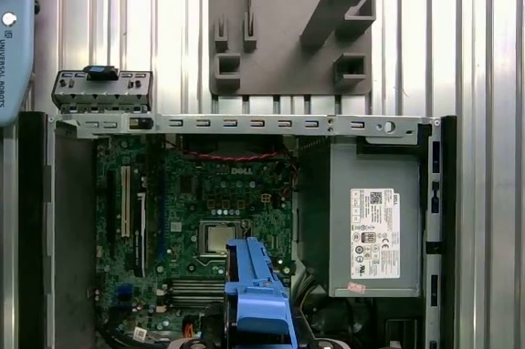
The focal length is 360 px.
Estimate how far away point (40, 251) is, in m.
0.29
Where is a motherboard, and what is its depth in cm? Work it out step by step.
Position in the image: (173, 204)
Edge pixels: (97, 238), (292, 239)
Size in the image = √((292 − 97)² + (239 − 238)²) = 195 px
True size ≈ 24.0 cm
Depth = focal length × true size / size in the image = 360 × 24.0 / 195 = 44.3 cm
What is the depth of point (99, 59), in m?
0.46
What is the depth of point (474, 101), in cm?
46.9
